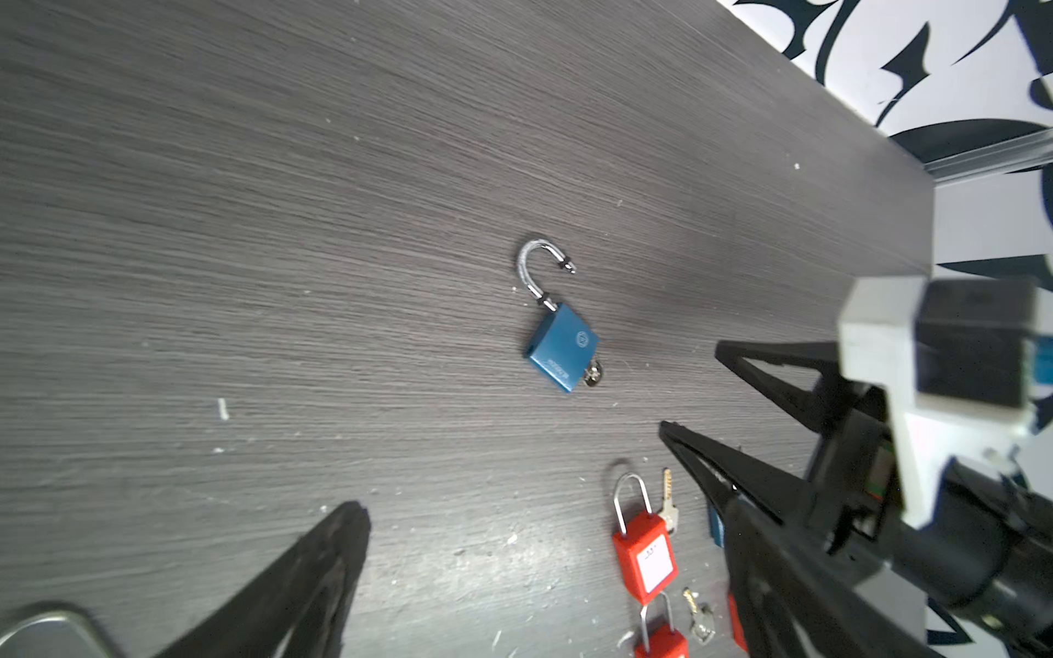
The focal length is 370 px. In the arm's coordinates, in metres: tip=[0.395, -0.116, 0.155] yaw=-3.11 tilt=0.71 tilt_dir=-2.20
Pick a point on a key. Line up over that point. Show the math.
Key: at (667, 512)
Spot straight below the gripper: (425, 422)
Gap right in the picture: about 0.197 m
Gap up in the picture: about -0.088 m
Picture right, in the arm's axes = (cos(yaw), sin(yaw)) = (cos(-3.11), sin(-3.11)) = (-1.000, -0.032)
Picture up, in the arm's axes = (-sin(yaw), cos(yaw)) = (0.032, -1.000)
Move = gap right * picture right + gap up * picture up = 0.197 * (-1.000, -0.032) + (-0.088) * (0.032, -1.000) = (-0.200, 0.082) m
Target = tip + move = (0.395, -0.116) + (-0.200, 0.082) = (0.195, -0.034) m
Length of the move = sqrt((-0.200)^2 + 0.082^2) = 0.216 m
Already lined up (within 0.02 m)? 0.216 >= 0.02, so no
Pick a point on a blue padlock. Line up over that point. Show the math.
Blue padlock: at (561, 348)
Spot straight below the gripper: (425, 422)
Gap right in the picture: about 0.083 m
Gap up in the picture: about 0.040 m
Picture right, in the arm's axes = (cos(yaw), sin(yaw)) = (cos(-3.11), sin(-3.11)) = (-1.000, -0.032)
Picture up, in the arm's axes = (-sin(yaw), cos(yaw)) = (0.032, -1.000)
Move = gap right * picture right + gap up * picture up = 0.083 * (-1.000, -0.032) + 0.040 * (0.032, -1.000) = (-0.082, -0.043) m
Target = tip + move = (0.395, -0.116) + (-0.082, -0.043) = (0.313, -0.159) m
Length of the move = sqrt((-0.082)^2 + (-0.043)^2) = 0.093 m
Already lined up (within 0.02 m)? 0.093 >= 0.02, so no
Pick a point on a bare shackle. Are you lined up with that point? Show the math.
Bare shackle: at (535, 243)
Spot straight below the gripper: (425, 422)
Gap right in the picture: about 0.070 m
Gap up in the picture: about 0.109 m
Picture right, in the arm's axes = (cos(yaw), sin(yaw)) = (cos(-3.11), sin(-3.11)) = (-1.000, -0.032)
Picture up, in the arm's axes = (-sin(yaw), cos(yaw)) = (0.032, -1.000)
Move = gap right * picture right + gap up * picture up = 0.070 * (-1.000, -0.032) + 0.109 * (0.032, -1.000) = (-0.067, -0.111) m
Target = tip + move = (0.395, -0.116) + (-0.067, -0.111) = (0.328, -0.227) m
Length of the move = sqrt((-0.067)^2 + (-0.111)^2) = 0.130 m
Lined up (within 0.02 m)? 0.130 >= 0.02, so no
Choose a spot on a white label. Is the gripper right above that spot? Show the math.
White label: at (656, 563)
Spot straight below the gripper: (425, 422)
Gap right in the picture: about 0.167 m
Gap up in the picture: about -0.110 m
Picture right, in the arm's axes = (cos(yaw), sin(yaw)) = (cos(-3.11), sin(-3.11)) = (-1.000, -0.032)
Picture up, in the arm's axes = (-sin(yaw), cos(yaw)) = (0.032, -1.000)
Move = gap right * picture right + gap up * picture up = 0.167 * (-1.000, -0.032) + (-0.110) * (0.032, -1.000) = (-0.171, 0.105) m
Target = tip + move = (0.395, -0.116) + (-0.171, 0.105) = (0.224, -0.011) m
Length of the move = sqrt((-0.171)^2 + 0.105^2) = 0.201 m
Lined up (within 0.02 m)? 0.201 >= 0.02, so no
